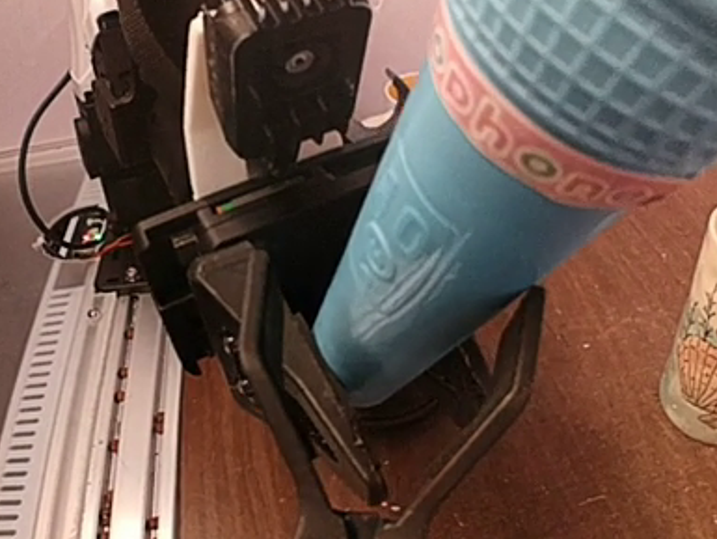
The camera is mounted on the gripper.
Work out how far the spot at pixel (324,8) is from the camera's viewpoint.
128 millimeters or so.
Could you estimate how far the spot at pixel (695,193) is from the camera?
It's 612 millimeters away.
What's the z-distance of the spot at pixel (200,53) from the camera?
I'd say 153 millimeters.
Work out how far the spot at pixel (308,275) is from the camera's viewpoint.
Approximately 203 millimeters.
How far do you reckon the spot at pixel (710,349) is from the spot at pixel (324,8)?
Around 310 millimeters.
